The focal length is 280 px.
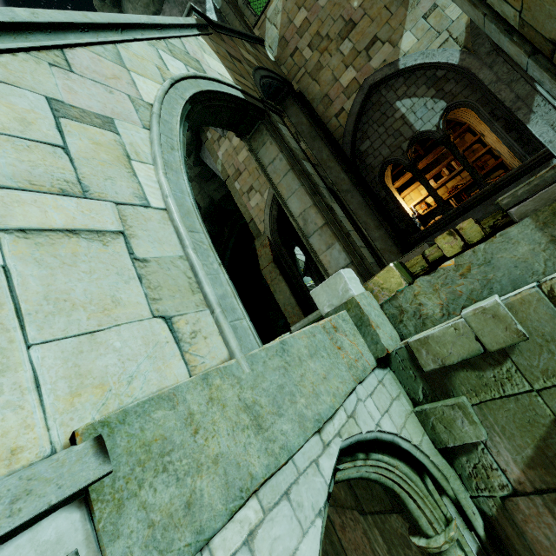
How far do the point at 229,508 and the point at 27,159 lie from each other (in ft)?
8.23

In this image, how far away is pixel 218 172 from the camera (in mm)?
14188

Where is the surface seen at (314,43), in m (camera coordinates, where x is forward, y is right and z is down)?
(9.47, 1.23, -7.97)

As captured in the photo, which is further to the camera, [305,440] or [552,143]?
[552,143]

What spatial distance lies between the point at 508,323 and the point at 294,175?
14.1 feet

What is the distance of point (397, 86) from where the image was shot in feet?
26.5

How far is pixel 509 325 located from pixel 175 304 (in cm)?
316

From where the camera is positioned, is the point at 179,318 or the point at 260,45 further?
the point at 260,45

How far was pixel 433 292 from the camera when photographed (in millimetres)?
3408

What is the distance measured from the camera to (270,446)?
1852mm

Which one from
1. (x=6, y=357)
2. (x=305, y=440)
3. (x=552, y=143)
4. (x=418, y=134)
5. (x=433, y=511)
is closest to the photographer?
(x=6, y=357)

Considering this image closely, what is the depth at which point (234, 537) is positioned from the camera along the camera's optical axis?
4.86ft

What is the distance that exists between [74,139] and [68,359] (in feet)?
5.89

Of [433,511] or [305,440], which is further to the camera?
[433,511]

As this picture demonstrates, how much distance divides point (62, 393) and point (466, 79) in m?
9.94

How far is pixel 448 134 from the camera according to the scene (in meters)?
7.32

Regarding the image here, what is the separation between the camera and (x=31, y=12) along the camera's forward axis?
2.52 m

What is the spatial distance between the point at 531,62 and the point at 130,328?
6.13 m

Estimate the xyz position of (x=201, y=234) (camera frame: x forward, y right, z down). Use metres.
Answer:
(2.57, -0.71, -0.41)

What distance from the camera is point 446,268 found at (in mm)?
3291

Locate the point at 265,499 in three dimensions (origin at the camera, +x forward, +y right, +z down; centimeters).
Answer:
(168, -8, 134)

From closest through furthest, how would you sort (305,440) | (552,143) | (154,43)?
(305,440)
(154,43)
(552,143)

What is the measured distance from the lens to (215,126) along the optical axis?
5395 millimetres
